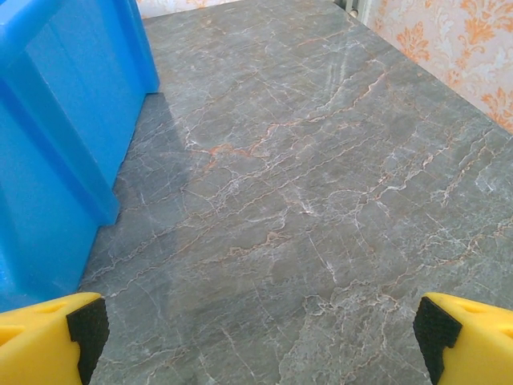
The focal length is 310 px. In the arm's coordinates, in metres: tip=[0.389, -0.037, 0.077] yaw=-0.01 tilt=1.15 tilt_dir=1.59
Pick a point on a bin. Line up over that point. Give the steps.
Bin: pixel (78, 74)
Going straight down, the gripper lands at: (270, 356)
Gap right in the image ≈ -0.096 m
Gap up in the image ≈ 0.120 m
Image right, in the arm's axes = (cos(yaw), sin(yaw)) = (cos(-0.01), sin(-0.01)) = (1.000, -0.010)
Image up, in the arm's axes = (-sin(yaw), cos(yaw)) = (0.010, 1.000)
Move = gap right × image right + gap up × image up = -0.096 × (1.000, -0.010) + 0.120 × (0.010, 1.000) = (-0.095, 0.121) m
New position = tip + move = (0.389, -0.037) + (-0.095, 0.121) = (0.294, 0.084) m
Distance to move = √((-0.095)² + 0.121²) = 0.154 m
Lined up to begin with (within 0.02 m)? 0.154 ≥ 0.02, so no
